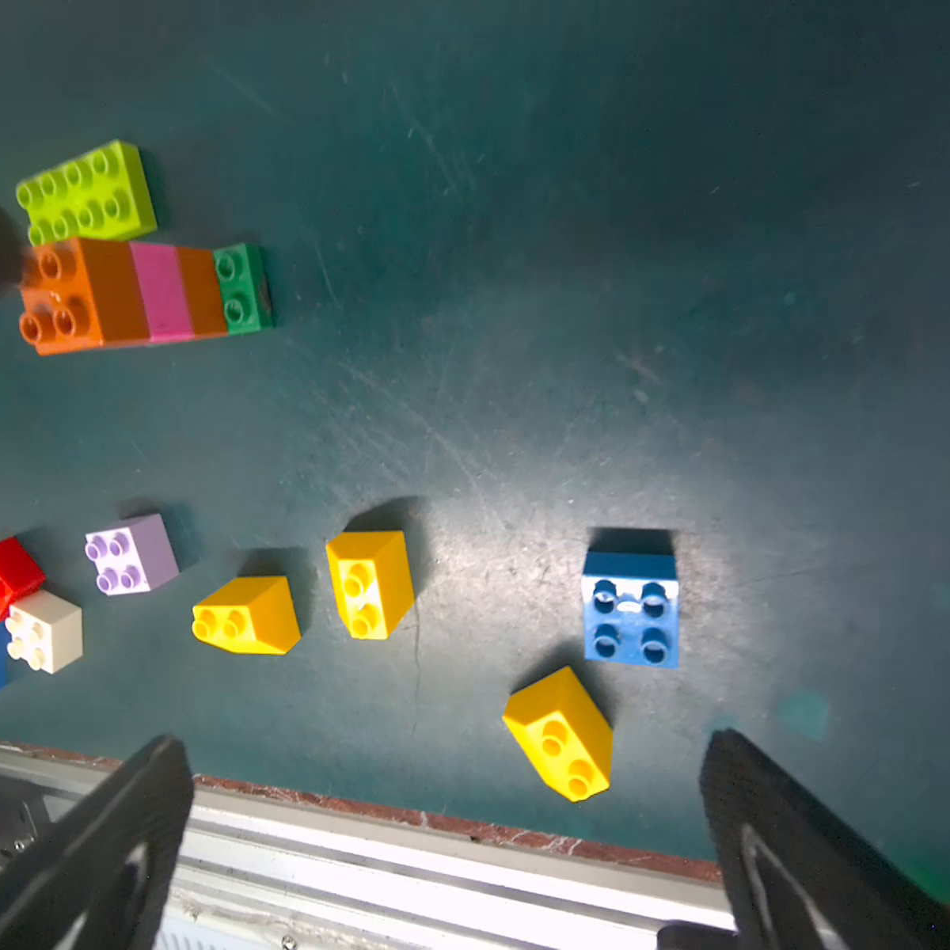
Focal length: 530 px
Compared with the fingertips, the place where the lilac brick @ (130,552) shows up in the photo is higher.
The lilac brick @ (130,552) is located 8.9 inches from the end effector's fingertips.
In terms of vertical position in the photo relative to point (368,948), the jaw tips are further up.
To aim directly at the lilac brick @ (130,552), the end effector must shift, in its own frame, down.
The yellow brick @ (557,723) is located 4.6 inches from the end effector's fingertips.
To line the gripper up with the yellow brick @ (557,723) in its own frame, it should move 1.8 inches right and 3.1 inches down.
